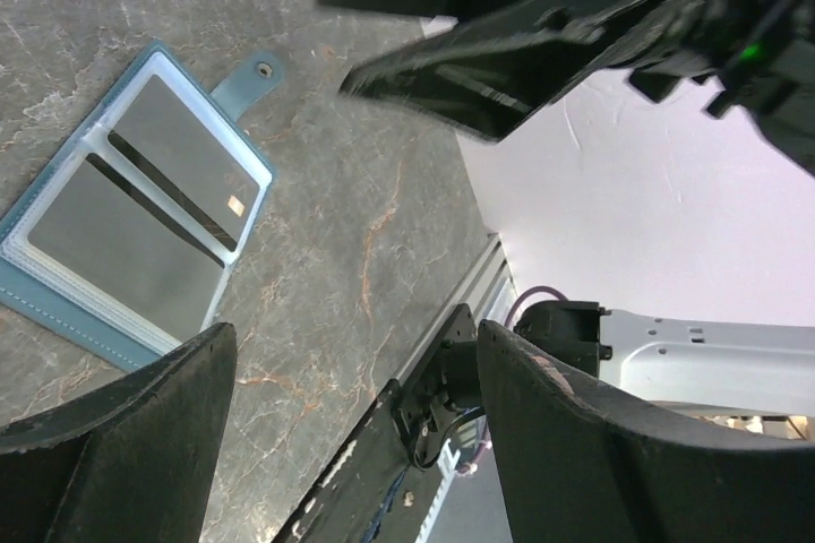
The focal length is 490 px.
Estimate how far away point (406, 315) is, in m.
0.452
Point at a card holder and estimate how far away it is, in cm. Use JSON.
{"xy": [118, 240], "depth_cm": 21.2}
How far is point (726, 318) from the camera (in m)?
0.631
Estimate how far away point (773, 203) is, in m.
0.558
